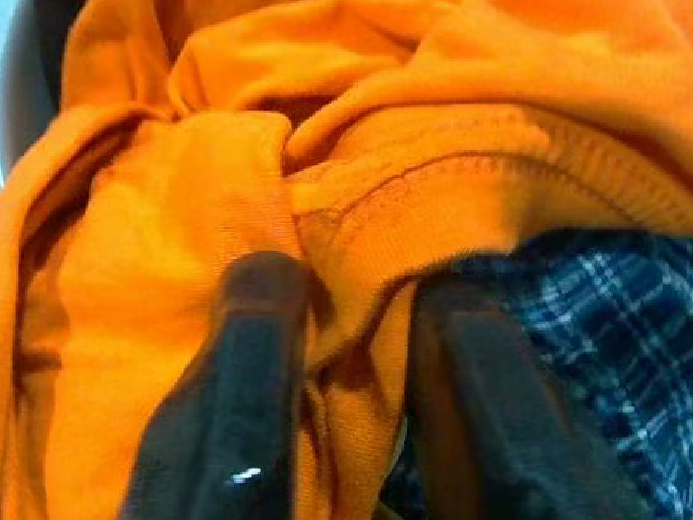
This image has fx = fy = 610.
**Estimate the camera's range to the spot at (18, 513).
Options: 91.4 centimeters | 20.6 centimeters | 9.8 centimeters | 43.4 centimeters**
9.8 centimeters

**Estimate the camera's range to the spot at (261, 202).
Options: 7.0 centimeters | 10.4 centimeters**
10.4 centimeters

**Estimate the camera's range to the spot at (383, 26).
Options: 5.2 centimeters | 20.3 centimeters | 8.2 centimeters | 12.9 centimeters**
12.9 centimeters

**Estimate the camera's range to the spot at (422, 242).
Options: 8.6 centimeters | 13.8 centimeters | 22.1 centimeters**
8.6 centimeters

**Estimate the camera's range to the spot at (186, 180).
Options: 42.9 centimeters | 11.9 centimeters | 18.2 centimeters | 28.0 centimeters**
11.9 centimeters

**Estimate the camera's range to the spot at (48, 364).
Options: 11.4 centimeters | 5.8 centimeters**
11.4 centimeters

